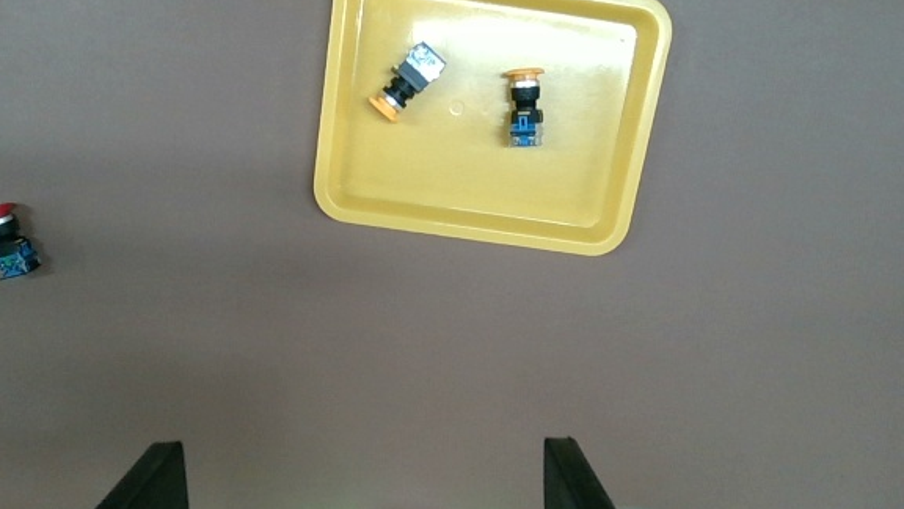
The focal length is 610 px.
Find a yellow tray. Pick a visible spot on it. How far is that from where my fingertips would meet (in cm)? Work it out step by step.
Where the fingertips would meet: at (365, 450), depth ≈ 16.4 cm
Yellow tray: at (438, 172), depth ≈ 65.3 cm
Forward = object depth - fingertip depth = 65.3 - 16.4 = 48.9 cm
Right of the fingertips ≈ 4.6 cm
Down from the fingertips ≈ -12.1 cm
Straight-line distance = sqrt(forward^2 + right^2 + down^2) = sqrt(48.9^2 + 4.6^2 + (-12.1)^2) = 50.6 cm
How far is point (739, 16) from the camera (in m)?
0.607
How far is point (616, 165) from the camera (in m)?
0.643
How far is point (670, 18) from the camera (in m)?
0.609
